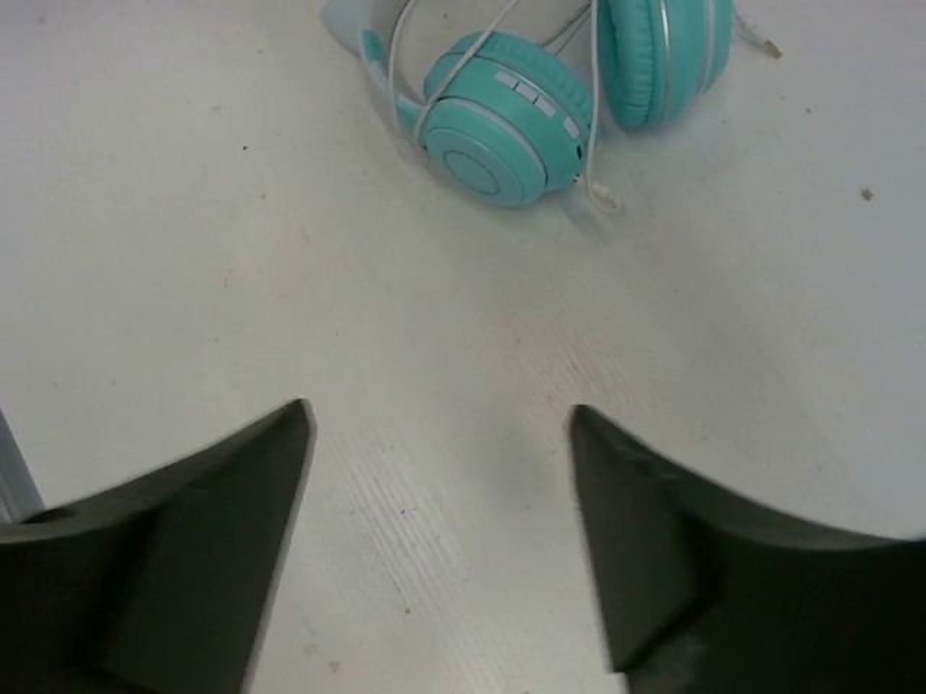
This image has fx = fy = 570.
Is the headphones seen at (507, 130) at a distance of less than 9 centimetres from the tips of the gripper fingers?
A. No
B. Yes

A

